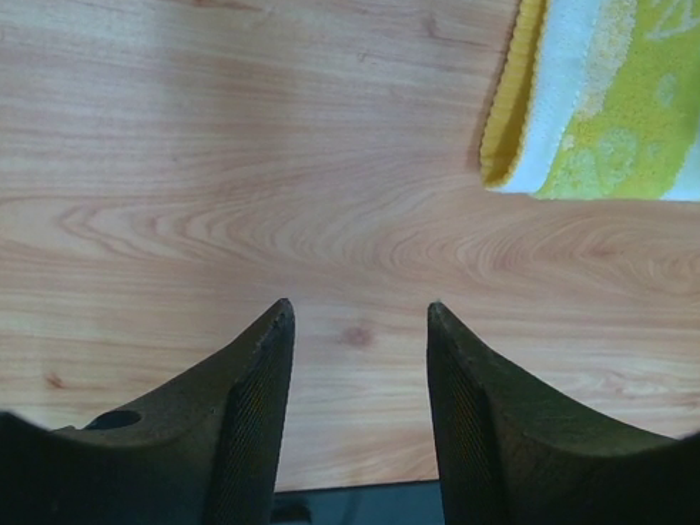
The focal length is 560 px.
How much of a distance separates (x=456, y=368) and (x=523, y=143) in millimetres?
122

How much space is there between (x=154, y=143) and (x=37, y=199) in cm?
4.5

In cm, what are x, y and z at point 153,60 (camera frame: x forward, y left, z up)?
(17.5, 6.3, 6.4)

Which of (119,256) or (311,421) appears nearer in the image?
(119,256)

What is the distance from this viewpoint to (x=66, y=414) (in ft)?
0.82

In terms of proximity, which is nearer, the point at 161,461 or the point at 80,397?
the point at 161,461

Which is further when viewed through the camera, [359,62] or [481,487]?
[359,62]

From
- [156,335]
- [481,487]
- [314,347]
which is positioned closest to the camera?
[481,487]

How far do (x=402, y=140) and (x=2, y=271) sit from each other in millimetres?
156

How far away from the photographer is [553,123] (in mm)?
198

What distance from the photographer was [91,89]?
0.577 ft

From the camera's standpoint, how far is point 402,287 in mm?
253

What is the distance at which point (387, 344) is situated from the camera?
0.27m

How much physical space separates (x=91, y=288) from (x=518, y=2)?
0.19 m

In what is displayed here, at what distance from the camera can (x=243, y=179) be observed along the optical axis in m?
0.20

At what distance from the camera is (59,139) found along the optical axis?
0.598 ft

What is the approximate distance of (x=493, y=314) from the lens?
27.7cm

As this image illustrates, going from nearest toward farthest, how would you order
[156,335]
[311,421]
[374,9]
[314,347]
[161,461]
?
1. [161,461]
2. [374,9]
3. [156,335]
4. [314,347]
5. [311,421]

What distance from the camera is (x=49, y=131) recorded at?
0.18 metres

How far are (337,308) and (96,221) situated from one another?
0.11 m

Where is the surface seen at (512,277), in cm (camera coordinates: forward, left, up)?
(26.5, -7.8, -0.7)

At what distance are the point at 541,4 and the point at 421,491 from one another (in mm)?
283

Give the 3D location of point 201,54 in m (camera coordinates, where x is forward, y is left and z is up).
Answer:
(0.177, 0.048, 0.067)
